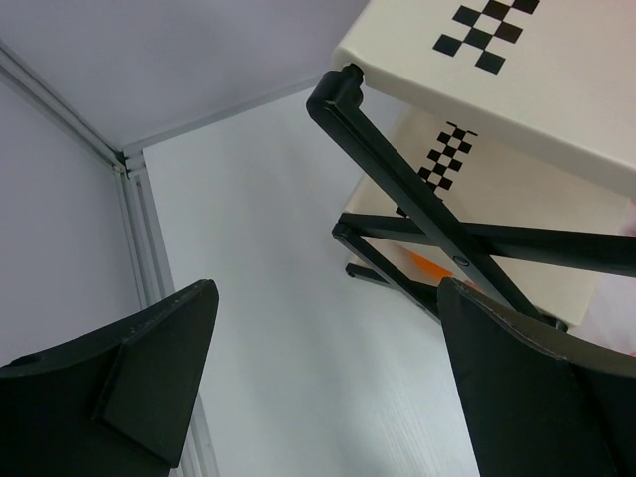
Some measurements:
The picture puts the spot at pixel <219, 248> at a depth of 65.1 cm.
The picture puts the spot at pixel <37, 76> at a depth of 56.2 cm.
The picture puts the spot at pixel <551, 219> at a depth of 37.9 cm.
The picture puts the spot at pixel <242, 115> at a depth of 73.5 cm.
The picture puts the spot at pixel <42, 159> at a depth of 55.2 cm.
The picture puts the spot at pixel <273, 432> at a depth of 55.1 cm.
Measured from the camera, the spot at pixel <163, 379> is 10.3 cm away.
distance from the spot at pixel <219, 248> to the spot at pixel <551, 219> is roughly 48.4 cm
